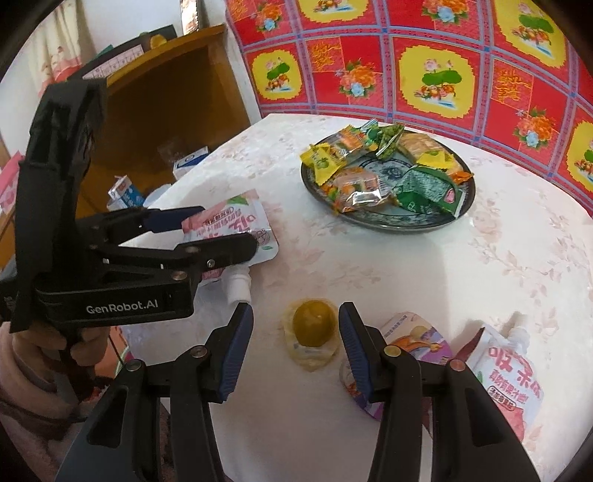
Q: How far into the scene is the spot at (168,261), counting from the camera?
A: 0.097 meters.
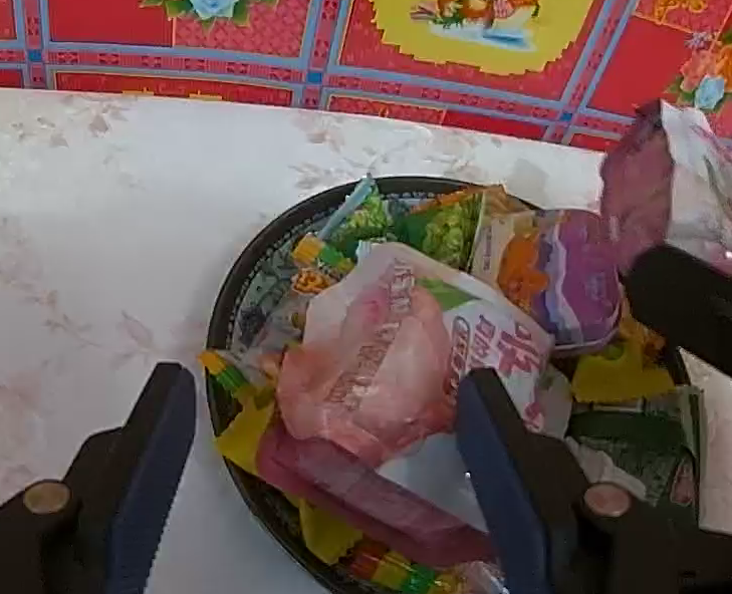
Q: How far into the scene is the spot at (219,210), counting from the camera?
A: 0.237 meters.
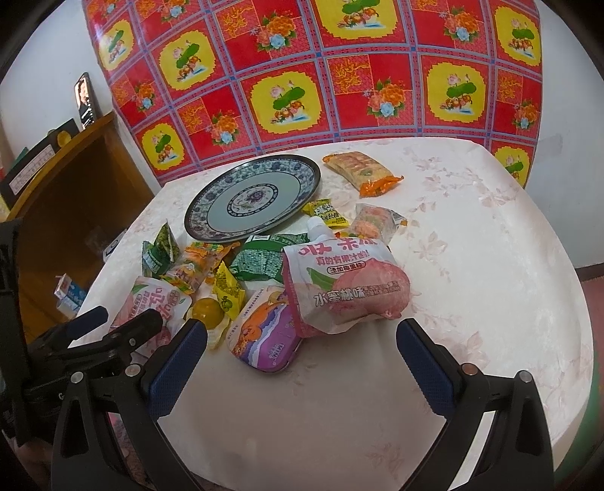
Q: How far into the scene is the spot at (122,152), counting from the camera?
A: 0.398 meters.
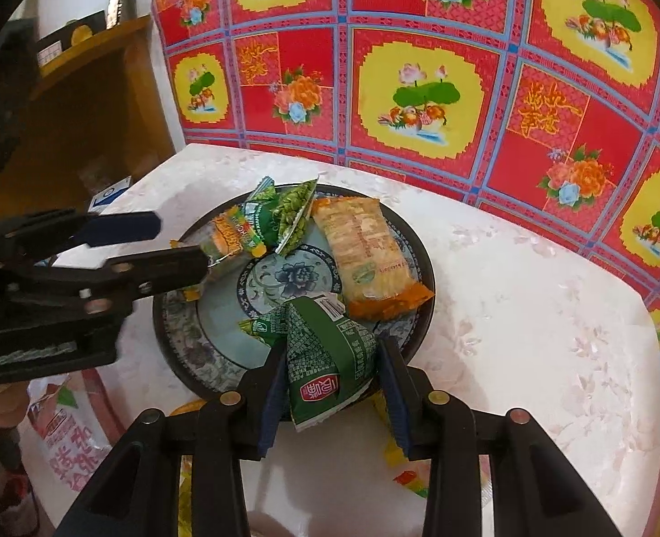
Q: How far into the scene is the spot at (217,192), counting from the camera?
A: 0.252 meters.
